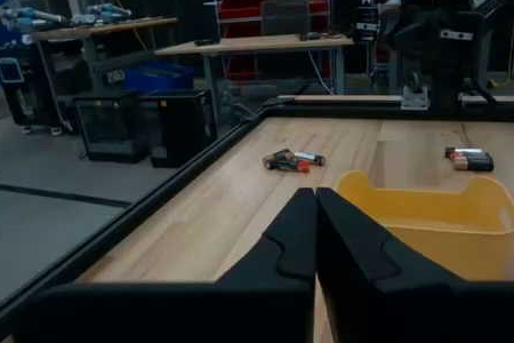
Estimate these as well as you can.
**From the tips of the fingers, how far is it to the yellow tray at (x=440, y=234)? Use metres. Digits only.**
0.219

